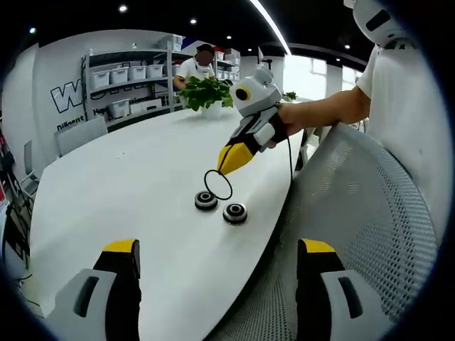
If the robot picked up the potted plant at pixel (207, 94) and set it down at the small metal wheel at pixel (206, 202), would the object move farther from the camera or closer to the camera?
closer
Looking at the gripper camera image, is the small metal wheel wider than 2 centimeters?
Yep.
